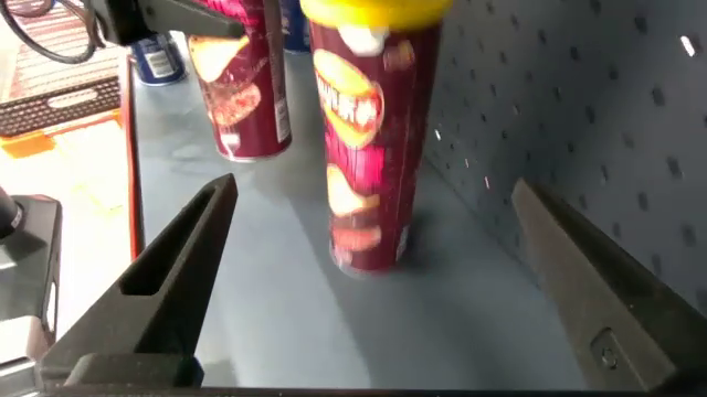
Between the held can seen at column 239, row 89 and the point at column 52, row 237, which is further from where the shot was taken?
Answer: The point at column 52, row 237 is deeper.
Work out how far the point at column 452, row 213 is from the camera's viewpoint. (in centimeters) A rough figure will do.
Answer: 37 centimeters.
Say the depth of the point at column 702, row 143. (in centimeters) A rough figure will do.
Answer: It's roughly 17 centimeters from the lens.
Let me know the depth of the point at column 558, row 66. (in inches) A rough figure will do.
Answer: That's 9 inches.
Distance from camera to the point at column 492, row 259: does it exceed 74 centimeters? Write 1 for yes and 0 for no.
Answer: 0
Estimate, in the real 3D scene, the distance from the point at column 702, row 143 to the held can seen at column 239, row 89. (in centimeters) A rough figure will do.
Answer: Somewhere around 27 centimeters.
